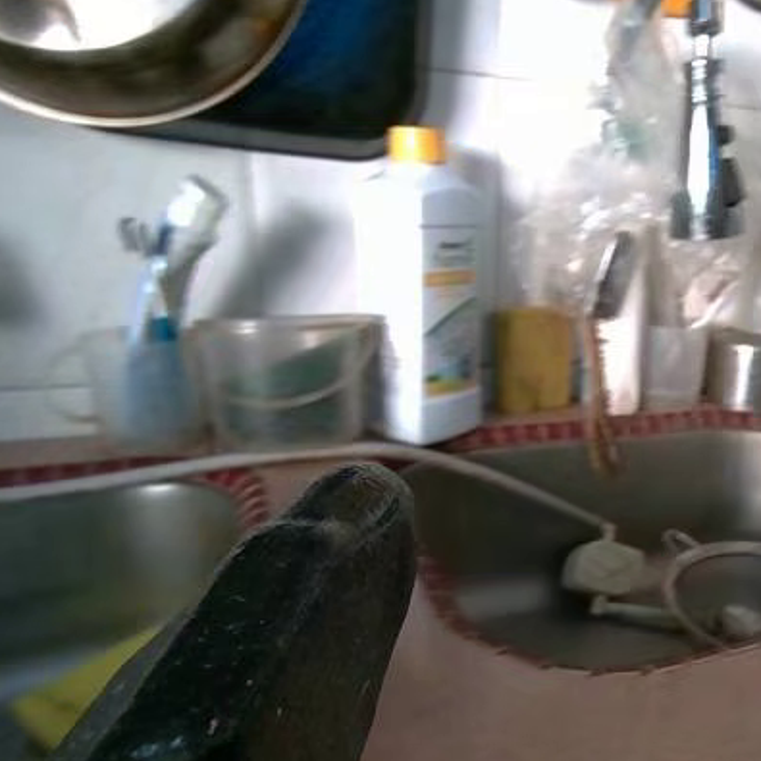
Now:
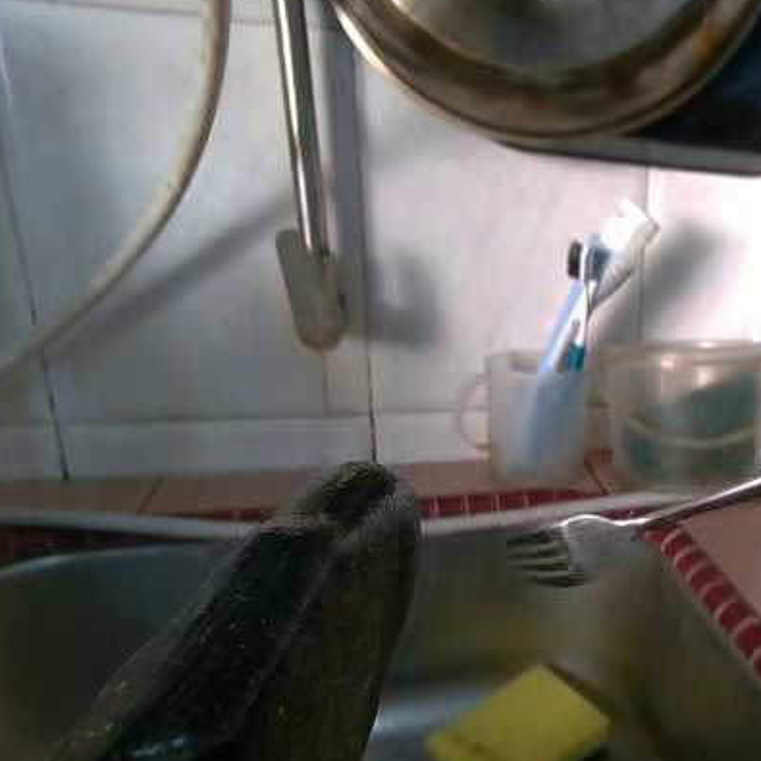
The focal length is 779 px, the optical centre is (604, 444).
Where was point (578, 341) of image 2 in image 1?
[162, 314]
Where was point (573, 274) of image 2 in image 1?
[134, 249]
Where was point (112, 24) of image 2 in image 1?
out of view
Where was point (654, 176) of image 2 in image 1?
[255, 159]
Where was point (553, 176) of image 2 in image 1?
[143, 158]
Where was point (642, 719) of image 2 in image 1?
hidden
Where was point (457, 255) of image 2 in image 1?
[44, 233]
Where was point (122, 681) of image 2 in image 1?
on the gripper
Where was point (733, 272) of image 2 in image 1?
[349, 251]
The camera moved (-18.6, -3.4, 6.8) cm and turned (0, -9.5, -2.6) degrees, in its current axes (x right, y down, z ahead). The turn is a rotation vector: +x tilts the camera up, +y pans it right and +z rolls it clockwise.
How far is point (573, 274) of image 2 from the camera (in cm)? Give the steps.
Same point in image 1: (134, 249)
Lens distortion: small
Corrected for the turn = (134, 249) rotated by (0, 9.5, 2.6) degrees = (304, 248)
Disparity in x = 304 - 573 = -269 px
Pixels from centre = 304 - 604 = -300 px
Depth = (focal length * move right - pixels from centre * move ahead) / disparity = (779 * (-18.6) - (-300) * 6.8) / (-269) = (-14489.4 - (-2040)) / (-269) = -12449.4 / (-269) = 46.3 cm
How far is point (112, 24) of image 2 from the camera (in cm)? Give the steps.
Same point in image 1: out of view, so can't triangulate
Depth by eye ~ 42.7 cm
